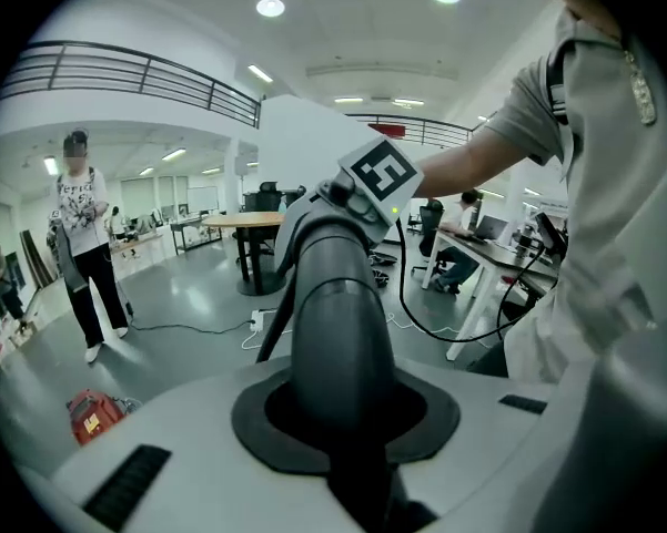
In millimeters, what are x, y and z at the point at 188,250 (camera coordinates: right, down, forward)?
(-2996, -331, 2844)

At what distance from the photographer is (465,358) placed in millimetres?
952

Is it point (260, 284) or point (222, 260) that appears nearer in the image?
point (260, 284)

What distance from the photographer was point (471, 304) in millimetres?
1650

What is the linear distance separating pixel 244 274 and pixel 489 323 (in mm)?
2797

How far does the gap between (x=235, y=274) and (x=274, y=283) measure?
64.5 cm

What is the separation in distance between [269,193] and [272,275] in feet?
4.164

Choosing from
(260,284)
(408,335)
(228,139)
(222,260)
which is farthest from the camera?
(228,139)

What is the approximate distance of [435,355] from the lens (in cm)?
101.7

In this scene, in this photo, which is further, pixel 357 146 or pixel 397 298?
pixel 357 146

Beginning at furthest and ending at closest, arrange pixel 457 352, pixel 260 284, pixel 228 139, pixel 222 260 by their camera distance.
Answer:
pixel 228 139
pixel 222 260
pixel 260 284
pixel 457 352

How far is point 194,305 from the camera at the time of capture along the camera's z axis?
1.377 meters

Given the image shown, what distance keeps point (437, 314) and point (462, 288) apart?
944 mm

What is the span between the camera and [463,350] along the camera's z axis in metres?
1.022

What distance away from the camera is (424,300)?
171.9 cm

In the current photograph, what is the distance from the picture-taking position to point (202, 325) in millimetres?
1163

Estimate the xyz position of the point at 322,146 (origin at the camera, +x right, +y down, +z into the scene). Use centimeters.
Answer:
(-27.5, -281.1, 344.8)

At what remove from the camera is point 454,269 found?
1872 mm

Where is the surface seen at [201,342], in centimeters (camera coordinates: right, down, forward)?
(-98.7, 56.4, 99.9)

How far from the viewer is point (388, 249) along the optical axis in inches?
135.18

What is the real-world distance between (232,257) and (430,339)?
9.693 ft

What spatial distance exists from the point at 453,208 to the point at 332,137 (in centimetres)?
322.0

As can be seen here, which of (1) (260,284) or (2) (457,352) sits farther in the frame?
(1) (260,284)
